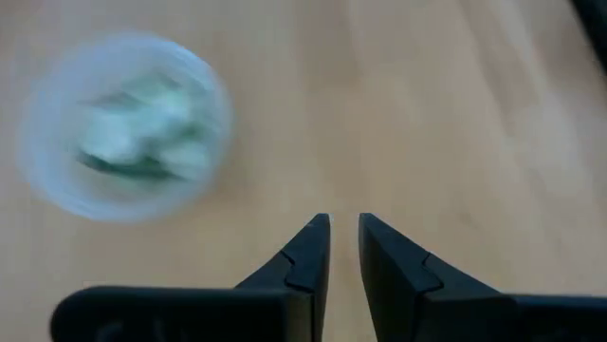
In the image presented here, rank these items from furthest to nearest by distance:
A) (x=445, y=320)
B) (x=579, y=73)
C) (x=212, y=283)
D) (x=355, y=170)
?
(x=579, y=73) > (x=355, y=170) > (x=212, y=283) > (x=445, y=320)

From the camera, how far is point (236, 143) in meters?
0.22

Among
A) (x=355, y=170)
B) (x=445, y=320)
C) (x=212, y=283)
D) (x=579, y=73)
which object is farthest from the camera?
(x=579, y=73)

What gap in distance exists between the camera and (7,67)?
0.792 ft

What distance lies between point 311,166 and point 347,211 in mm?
40

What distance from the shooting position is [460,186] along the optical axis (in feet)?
0.70

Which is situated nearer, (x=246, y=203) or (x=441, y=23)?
(x=246, y=203)

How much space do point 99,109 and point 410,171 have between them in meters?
0.21

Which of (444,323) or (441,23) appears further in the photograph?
(441,23)

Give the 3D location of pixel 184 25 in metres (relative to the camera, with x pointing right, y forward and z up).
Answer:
(-0.101, 0.253, 0.124)

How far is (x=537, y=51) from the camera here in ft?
0.81

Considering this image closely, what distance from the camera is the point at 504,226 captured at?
207 mm

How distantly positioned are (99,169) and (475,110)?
260mm

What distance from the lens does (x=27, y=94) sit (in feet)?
0.77

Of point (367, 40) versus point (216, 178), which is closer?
point (216, 178)

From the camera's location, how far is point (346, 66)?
0.24 m

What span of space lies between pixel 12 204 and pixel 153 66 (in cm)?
14.2

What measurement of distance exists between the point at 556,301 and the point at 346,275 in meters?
0.17

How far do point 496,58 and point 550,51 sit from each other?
0.05 meters

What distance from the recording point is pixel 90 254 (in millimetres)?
202

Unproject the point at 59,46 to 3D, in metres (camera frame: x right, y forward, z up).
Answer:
(-0.201, 0.247, 0.104)

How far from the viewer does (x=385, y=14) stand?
25.6 centimetres

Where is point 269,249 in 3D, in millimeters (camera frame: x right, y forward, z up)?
(-24, 203, -50)
